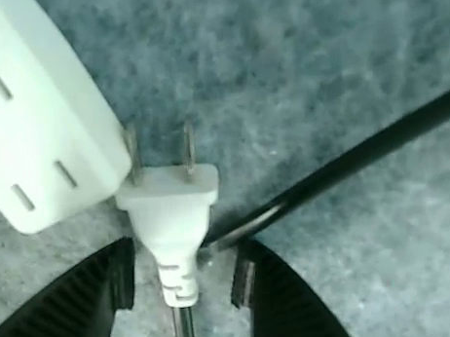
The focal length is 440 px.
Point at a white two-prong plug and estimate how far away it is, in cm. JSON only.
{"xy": [170, 202], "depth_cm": 9.8}
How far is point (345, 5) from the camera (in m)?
0.084
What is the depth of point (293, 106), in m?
0.094
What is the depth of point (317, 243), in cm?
10.8
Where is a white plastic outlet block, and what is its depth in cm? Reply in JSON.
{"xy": [7, 97], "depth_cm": 8.1}
